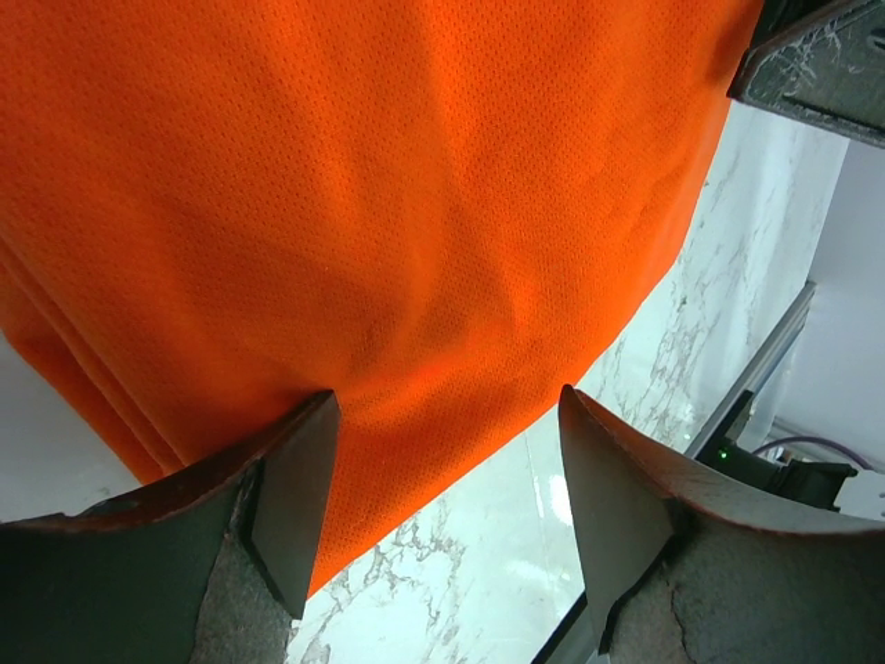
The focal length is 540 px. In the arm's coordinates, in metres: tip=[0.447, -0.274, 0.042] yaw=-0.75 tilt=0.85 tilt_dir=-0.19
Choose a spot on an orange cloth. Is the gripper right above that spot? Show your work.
Orange cloth: pixel (410, 208)
Spot straight below the gripper: (433, 395)
Offset right in the image: about -0.007 m
Offset up in the image: about 0.055 m
Image right, in the arm's axes = (cos(yaw), sin(yaw)) = (cos(-0.75), sin(-0.75)) = (0.732, -0.682)
Image up, in the arm's axes = (-sin(yaw), cos(yaw)) = (0.682, 0.732)
Move = offset right * image right + offset up * image up = -0.007 * (0.732, -0.682) + 0.055 * (0.682, 0.732) = (0.032, 0.045) m
Target = tip + move = (0.447, -0.274) + (0.032, 0.045) = (0.479, -0.229) m
Length of the move = sqrt(0.032^2 + 0.045^2) = 0.055 m
Lined up (within 0.02 m)? 0.055 >= 0.02, so no
